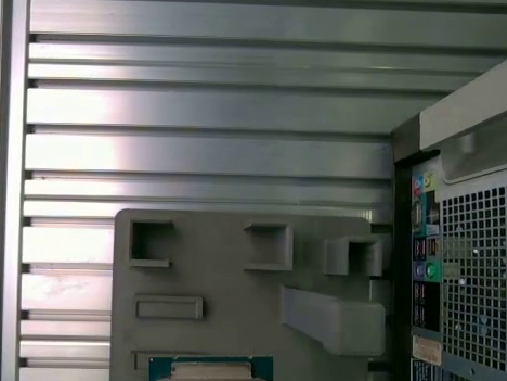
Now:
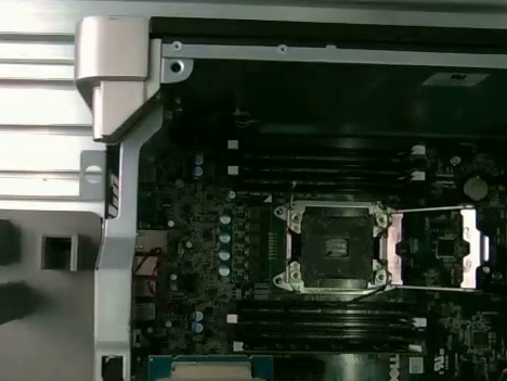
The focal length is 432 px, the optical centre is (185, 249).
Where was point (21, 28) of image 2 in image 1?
[285, 35]
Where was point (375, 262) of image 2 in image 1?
out of view
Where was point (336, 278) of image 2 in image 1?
out of view
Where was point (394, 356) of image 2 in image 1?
out of view
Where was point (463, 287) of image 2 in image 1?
out of view
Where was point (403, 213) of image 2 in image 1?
out of view
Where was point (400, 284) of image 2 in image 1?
out of view
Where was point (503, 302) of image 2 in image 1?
out of view
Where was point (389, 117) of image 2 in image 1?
out of view
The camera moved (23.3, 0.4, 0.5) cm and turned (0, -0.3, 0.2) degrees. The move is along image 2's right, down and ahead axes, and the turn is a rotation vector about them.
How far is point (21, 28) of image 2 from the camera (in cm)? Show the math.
Same point in image 1: (285, 35)
Lens distortion: small
Without the rotation = (285, 35) rotated by (0, 0.3, -0.2) degrees = (287, 34)
Shift in x = 287 - 21 = 266 px
Pixels from centre = 287 - 185 = 102 px
Depth = (focal length · move right - pixels from centre · move ahead) / shift = (432 · 23.3 - 102 · 0.5) / 266 = (10065.6 - 51) / 266 = 10014.6 / 266 = 37.6 cm
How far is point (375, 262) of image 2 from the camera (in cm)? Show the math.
Same point in image 1: out of view, so can't triangulate
Estimated depth ≈ 34.8 cm
